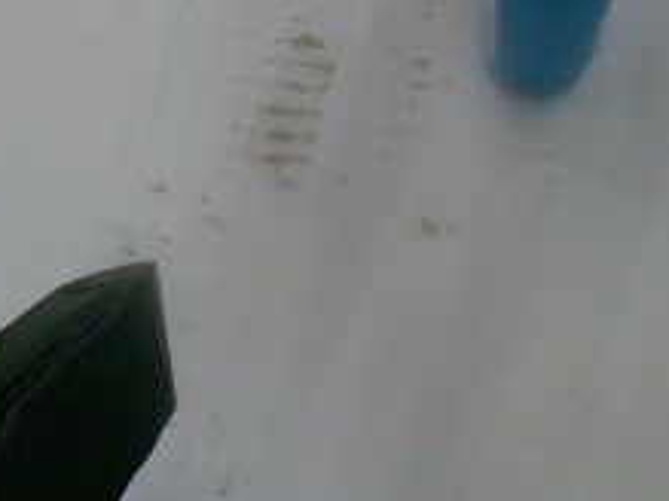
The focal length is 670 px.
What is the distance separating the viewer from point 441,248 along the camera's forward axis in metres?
0.29

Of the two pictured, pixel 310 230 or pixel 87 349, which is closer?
pixel 87 349

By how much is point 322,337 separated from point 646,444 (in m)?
0.14

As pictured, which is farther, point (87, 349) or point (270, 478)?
point (270, 478)

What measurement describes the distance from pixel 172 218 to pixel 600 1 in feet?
0.66

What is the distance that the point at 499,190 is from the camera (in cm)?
28.4

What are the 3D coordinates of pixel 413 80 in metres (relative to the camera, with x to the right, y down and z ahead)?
(0.036, -0.076, 0.299)

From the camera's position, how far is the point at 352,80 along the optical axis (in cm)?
30.4

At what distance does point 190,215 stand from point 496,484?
179 millimetres

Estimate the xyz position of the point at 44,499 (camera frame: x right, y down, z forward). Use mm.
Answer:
(-29, 25, 70)

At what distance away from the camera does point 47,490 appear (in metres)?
0.07

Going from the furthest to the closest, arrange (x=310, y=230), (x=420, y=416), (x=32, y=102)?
(x=32, y=102) → (x=310, y=230) → (x=420, y=416)

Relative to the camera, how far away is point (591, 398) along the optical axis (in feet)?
0.87

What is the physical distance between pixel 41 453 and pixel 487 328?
229mm

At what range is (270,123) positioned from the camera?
310 mm

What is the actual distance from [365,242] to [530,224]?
0.07 meters

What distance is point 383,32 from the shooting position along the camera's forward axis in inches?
11.99

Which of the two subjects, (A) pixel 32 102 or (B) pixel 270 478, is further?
(A) pixel 32 102

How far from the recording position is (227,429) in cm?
29.5

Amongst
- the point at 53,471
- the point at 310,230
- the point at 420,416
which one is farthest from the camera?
the point at 310,230

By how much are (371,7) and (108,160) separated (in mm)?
141

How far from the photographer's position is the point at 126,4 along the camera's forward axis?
0.33 meters

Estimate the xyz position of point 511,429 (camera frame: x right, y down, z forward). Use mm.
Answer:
(75, 75, 271)
